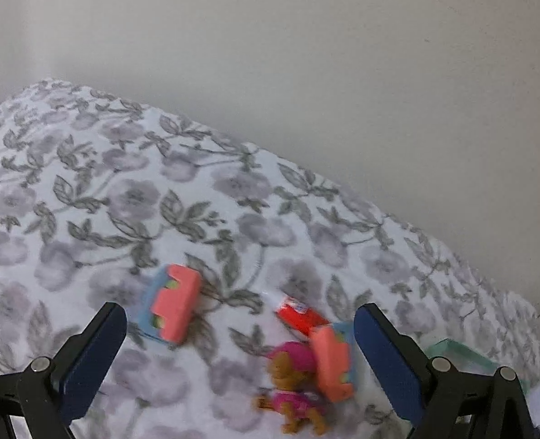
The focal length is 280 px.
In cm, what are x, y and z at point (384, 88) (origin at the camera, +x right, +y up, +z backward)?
(15.8, 17.5, -32.5)

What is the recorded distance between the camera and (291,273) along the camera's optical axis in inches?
11.34

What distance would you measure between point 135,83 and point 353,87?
38.8cm

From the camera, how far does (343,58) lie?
321mm

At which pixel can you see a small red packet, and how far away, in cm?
[297, 315], 23.9 cm

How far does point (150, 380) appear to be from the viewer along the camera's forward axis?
7.17 inches

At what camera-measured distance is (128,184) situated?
0.307m

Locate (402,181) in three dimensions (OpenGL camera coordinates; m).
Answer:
(0.201, 0.058, -0.388)

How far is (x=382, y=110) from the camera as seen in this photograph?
344 millimetres

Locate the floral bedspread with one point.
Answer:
(67, 206)

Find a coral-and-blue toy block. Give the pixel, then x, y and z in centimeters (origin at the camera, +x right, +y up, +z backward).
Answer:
[172,308], at (-7.9, -7.3, -21.1)

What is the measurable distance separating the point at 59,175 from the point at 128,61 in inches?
10.92

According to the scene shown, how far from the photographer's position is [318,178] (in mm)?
405

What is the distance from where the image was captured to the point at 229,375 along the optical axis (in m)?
0.205

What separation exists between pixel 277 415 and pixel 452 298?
11.51 inches

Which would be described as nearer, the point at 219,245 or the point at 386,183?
the point at 219,245

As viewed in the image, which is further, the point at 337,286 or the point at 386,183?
the point at 386,183

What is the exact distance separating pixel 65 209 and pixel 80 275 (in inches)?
3.76

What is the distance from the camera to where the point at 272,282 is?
0.902 ft

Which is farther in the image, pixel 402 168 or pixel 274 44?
pixel 402 168
